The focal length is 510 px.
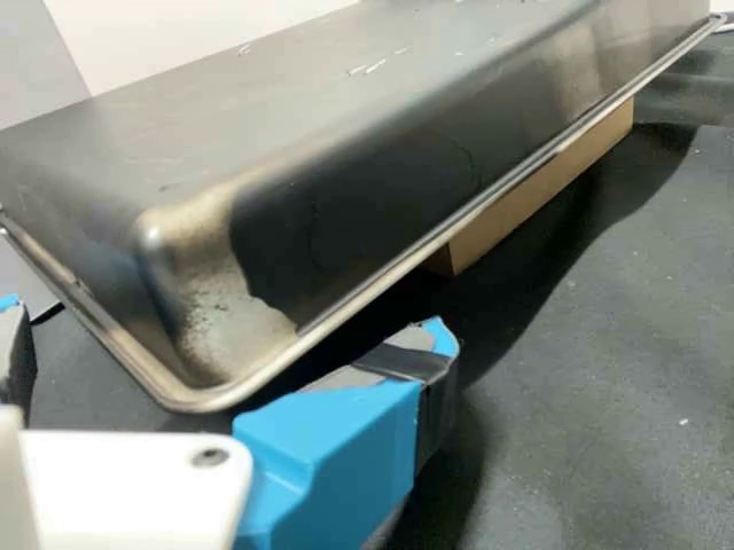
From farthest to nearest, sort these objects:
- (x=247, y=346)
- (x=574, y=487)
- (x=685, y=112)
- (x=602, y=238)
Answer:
(x=685, y=112) → (x=602, y=238) → (x=574, y=487) → (x=247, y=346)

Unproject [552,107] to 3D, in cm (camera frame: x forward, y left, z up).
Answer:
(20.6, -7.5, 6.8)

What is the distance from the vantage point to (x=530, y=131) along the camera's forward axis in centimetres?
19.9

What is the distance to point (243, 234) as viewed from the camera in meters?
0.125

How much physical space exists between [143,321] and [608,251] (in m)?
0.214

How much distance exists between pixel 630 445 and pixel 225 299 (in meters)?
0.136

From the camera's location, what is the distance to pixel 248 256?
12.6 centimetres

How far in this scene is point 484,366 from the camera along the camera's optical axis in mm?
212

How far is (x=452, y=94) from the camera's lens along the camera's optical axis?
0.170m

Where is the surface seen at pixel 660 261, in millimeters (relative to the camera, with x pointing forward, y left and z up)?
(237, -135, 7)

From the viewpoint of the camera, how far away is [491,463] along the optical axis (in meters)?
0.175

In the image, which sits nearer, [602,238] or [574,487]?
[574,487]

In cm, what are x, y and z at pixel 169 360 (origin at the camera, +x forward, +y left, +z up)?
(13.5, 5.1, -2.2)

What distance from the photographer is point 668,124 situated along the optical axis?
349 millimetres

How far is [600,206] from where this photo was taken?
11.30 inches

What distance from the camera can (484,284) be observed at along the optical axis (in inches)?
10.07

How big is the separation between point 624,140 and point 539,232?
0.121 m

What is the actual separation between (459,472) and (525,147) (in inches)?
4.83

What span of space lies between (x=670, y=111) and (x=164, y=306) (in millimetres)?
379

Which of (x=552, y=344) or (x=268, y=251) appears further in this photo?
(x=552, y=344)

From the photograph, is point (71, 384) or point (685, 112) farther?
point (685, 112)

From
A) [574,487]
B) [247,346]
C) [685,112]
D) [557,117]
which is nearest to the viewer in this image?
[247,346]

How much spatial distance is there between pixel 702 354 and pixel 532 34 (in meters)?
0.135
